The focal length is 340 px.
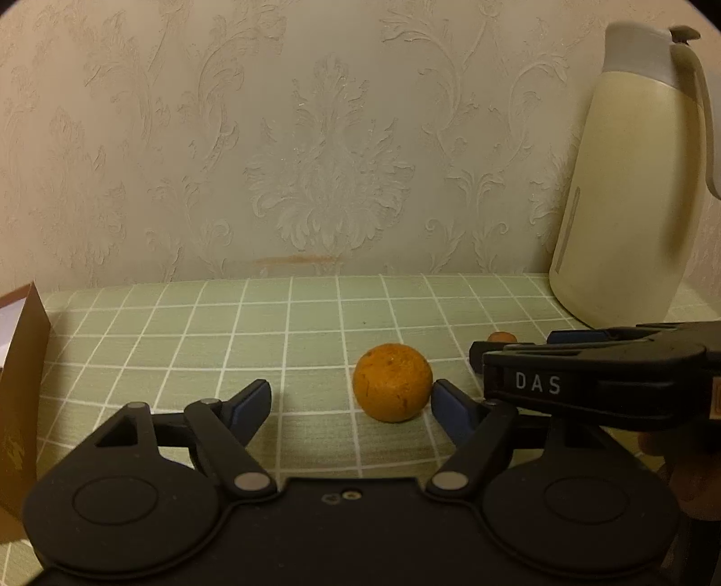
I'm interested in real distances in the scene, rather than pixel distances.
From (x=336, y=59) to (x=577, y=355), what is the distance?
0.877 ft

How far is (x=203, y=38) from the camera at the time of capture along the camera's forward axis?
0.624ft

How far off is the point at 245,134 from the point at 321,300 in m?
0.154

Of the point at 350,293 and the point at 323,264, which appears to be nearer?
the point at 350,293

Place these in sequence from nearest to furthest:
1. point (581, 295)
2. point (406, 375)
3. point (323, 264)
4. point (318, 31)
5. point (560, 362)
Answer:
point (560, 362) → point (406, 375) → point (318, 31) → point (581, 295) → point (323, 264)

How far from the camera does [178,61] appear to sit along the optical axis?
0.645 feet

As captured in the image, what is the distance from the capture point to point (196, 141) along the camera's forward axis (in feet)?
0.784

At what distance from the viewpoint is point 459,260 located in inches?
12.84

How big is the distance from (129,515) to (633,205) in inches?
12.01

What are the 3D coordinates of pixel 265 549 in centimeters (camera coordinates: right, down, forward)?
(-1.4, 4.0, 4.3)

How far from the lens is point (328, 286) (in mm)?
272

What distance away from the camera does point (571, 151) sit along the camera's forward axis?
26.8 centimetres

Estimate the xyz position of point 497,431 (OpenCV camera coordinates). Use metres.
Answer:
(0.038, 0.033, 0.079)

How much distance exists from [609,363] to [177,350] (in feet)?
0.746

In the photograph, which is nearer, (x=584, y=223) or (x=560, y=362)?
(x=560, y=362)

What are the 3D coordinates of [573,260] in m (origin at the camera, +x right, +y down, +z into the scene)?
(0.188, -0.039, 0.240)

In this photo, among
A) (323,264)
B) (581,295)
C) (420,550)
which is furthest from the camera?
(323,264)

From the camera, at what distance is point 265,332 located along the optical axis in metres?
0.220

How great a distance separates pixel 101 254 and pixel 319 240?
23.4cm

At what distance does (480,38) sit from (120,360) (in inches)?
15.33

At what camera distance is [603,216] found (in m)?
0.202

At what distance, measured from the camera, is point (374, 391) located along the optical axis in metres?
0.145
